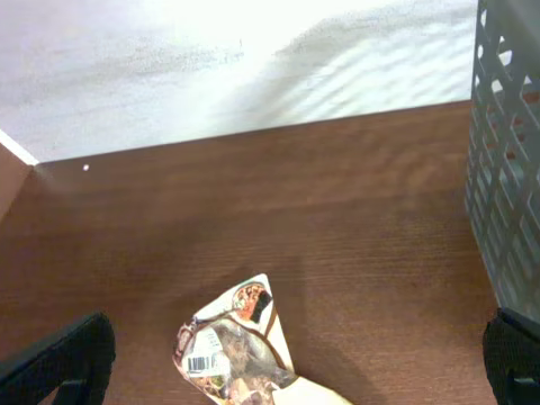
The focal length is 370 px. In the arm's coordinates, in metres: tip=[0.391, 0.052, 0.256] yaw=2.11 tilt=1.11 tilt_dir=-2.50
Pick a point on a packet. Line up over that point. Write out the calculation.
Packet: at (233, 354)
Where the gripper would land: below the picture
Gap right in the picture: about -0.111 m
Gap up in the picture: about 0.055 m
Picture right, in the arm's axes = (cos(yaw), sin(yaw)) = (cos(2.11), sin(2.11)) = (-0.513, 0.858)
Picture up, in the arm's axes = (-sin(yaw), cos(yaw)) = (-0.858, -0.513)
Move = gap right * picture right + gap up * picture up = -0.111 * (-0.513, 0.858) + 0.055 * (-0.858, -0.513) = (0.010, -0.123) m
New position = tip + move = (0.391, 0.052) + (0.010, -0.123) = (0.401, -0.071) m
Length of the move = sqrt(0.010^2 + (-0.123)^2) = 0.123 m
Lined up already (within 0.02 m)? 0.123 >= 0.02, so no
